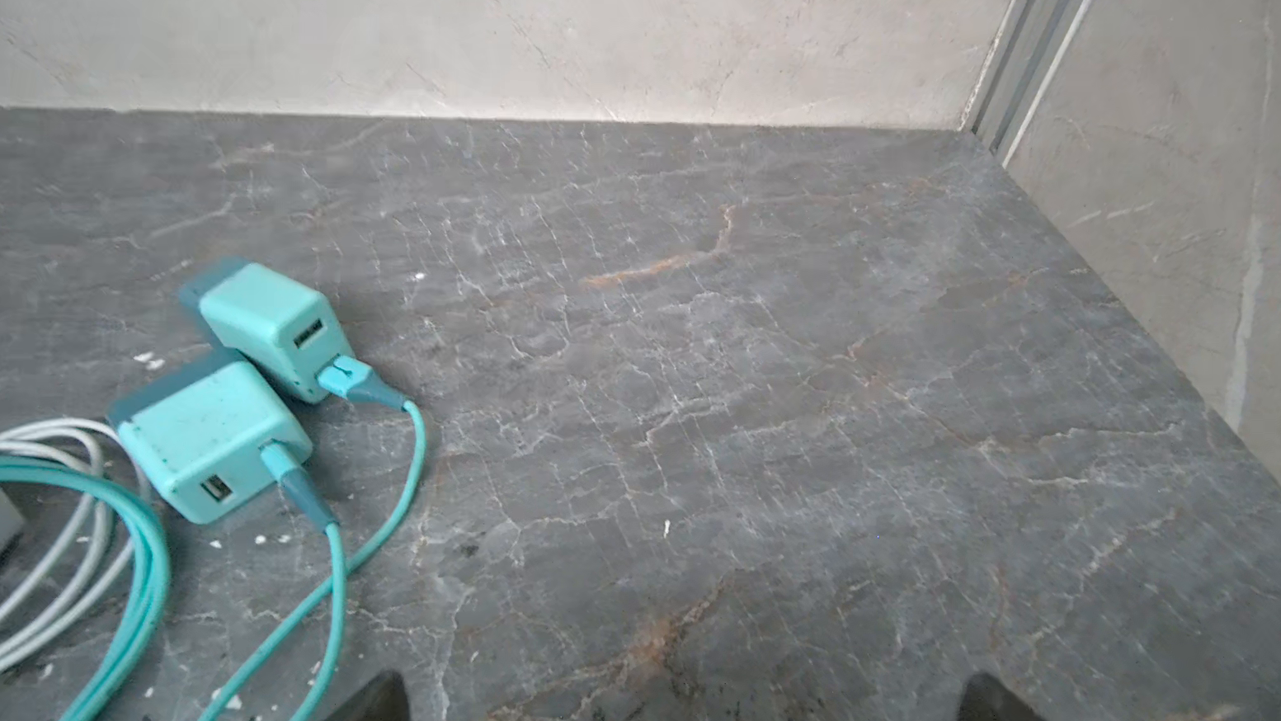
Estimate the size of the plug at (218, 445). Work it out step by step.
Actual size: about 4.9 cm
Edges: (171, 373), (252, 496)
Size in the image = sqrt((252 - 171)^2 + (496 - 373)^2) = 147 px
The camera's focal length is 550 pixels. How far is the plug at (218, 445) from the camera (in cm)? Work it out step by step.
Distance from the camera = focal length * actual size / size in the image = 550 * 4.9 / 147 = 18.3 cm
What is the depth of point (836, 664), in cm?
17.5
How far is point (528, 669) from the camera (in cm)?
16.8
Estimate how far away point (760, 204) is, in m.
0.339
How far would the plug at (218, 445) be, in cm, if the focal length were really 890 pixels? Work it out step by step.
Distance from the camera = focal length * actual size / size in the image = 890 * 4.9 / 147 = 29.7 cm
